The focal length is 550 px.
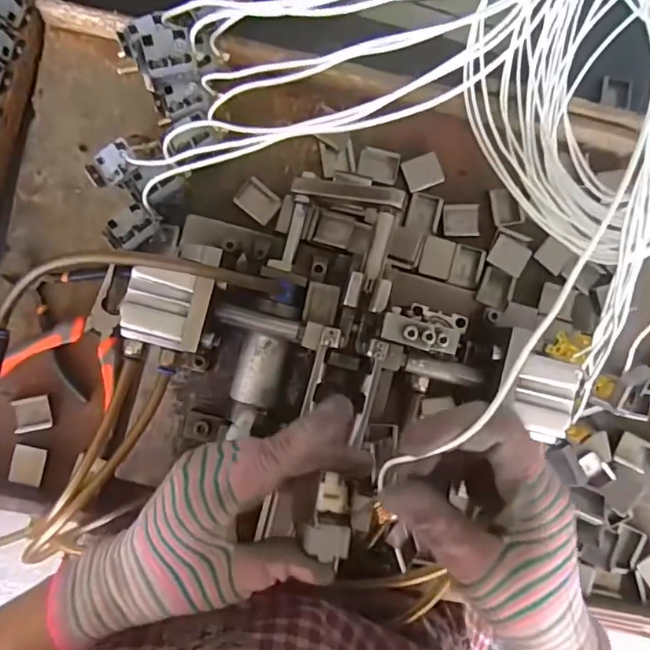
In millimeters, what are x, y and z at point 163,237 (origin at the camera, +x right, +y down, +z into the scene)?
(-129, -70, 437)

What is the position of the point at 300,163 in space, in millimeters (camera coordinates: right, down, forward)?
(-20, -135, 460)

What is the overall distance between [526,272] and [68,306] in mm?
383

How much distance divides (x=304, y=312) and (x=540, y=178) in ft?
0.696

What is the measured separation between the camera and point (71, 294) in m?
0.450

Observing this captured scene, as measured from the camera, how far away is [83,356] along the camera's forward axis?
17.33 inches

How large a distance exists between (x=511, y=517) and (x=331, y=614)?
5.39 inches

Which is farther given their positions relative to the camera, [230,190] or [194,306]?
[230,190]

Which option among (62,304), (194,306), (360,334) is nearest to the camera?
(194,306)

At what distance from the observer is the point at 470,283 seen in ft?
1.539

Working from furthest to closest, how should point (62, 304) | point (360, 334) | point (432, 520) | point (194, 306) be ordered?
point (62, 304) → point (360, 334) → point (194, 306) → point (432, 520)

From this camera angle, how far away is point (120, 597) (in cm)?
28.9

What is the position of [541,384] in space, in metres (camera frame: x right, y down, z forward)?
(0.149, 0.041, 0.378)

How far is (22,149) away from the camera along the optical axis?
1.511ft

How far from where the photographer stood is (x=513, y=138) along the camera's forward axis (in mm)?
440

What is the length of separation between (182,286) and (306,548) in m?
0.186

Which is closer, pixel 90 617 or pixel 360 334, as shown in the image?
pixel 90 617

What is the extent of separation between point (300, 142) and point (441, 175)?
12.1cm

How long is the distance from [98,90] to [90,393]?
24.9cm

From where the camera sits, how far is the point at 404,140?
18.30 inches

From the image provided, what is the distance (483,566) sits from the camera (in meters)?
0.253

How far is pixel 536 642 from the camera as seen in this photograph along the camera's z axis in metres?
0.262
